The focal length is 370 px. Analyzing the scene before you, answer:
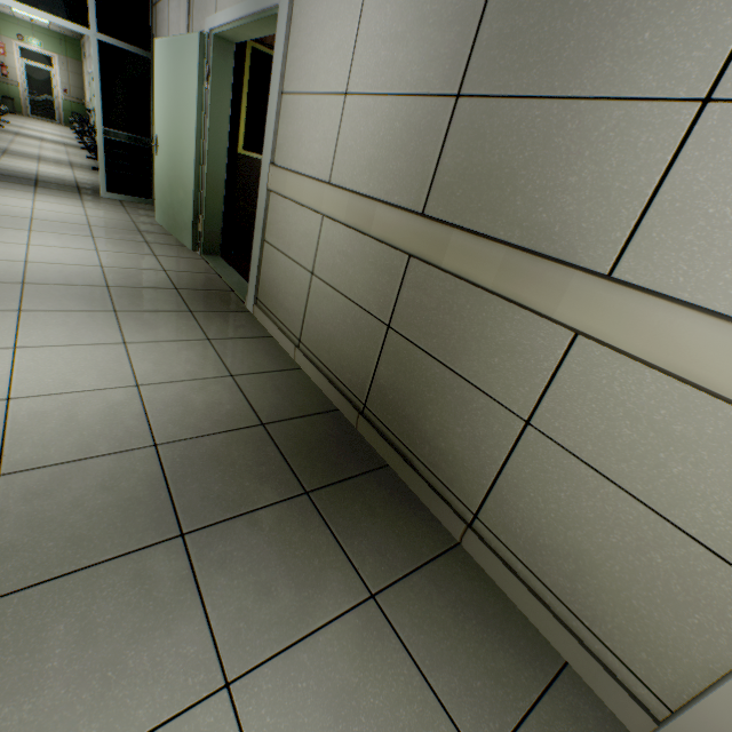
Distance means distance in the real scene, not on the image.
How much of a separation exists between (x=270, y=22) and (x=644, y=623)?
3.90 metres

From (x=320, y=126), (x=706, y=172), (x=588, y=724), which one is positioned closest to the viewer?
(x=706, y=172)

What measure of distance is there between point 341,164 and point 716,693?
247cm

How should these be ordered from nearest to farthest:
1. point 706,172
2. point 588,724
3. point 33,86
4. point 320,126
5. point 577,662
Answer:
1. point 706,172
2. point 588,724
3. point 577,662
4. point 320,126
5. point 33,86

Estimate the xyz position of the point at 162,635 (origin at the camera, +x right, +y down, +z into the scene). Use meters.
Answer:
(-0.57, 0.76, 1.04)

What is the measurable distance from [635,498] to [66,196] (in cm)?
710

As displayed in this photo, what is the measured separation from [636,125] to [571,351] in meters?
0.64

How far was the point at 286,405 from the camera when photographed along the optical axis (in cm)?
214

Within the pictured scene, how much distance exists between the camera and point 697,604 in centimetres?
98

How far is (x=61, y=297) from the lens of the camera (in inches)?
102

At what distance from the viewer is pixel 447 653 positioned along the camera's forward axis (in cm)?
118

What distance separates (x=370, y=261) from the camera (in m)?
1.91

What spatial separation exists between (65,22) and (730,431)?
7537 millimetres

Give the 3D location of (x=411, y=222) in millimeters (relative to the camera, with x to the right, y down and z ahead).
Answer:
(196, -624, 1591)

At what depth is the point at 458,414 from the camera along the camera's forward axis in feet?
5.09

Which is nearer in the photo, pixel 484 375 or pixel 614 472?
pixel 614 472

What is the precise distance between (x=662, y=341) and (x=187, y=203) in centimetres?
464

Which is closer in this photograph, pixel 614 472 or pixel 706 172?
pixel 706 172

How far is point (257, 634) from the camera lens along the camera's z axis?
1.10m

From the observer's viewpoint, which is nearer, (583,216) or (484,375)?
(583,216)

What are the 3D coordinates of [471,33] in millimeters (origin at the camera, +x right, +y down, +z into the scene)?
(389, -1222, 1346)

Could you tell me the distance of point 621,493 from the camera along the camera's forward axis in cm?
110

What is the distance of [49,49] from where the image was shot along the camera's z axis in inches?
586
